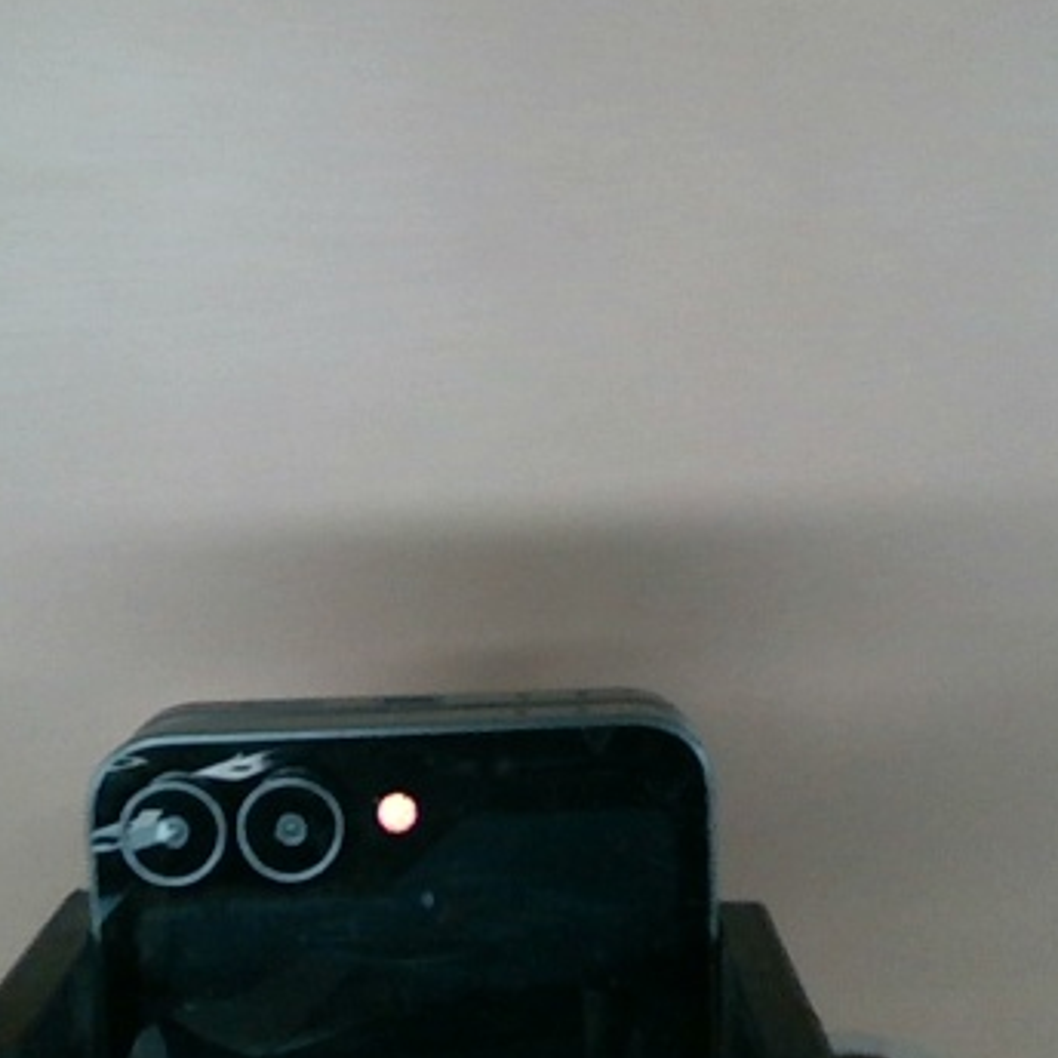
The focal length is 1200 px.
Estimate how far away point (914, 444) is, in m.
0.267
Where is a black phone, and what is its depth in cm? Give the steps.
Position in the image: (404, 927)
Edges: (103, 954), (711, 954)
Size in pixels = 711 − 103 = 608 px
Real size ≈ 7.1 cm
Depth = focal length × real size ÷ size in pixels = 1200 × 7.1 ÷ 608 = 14.0 cm
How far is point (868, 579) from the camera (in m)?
0.269
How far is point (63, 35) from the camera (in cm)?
24.0
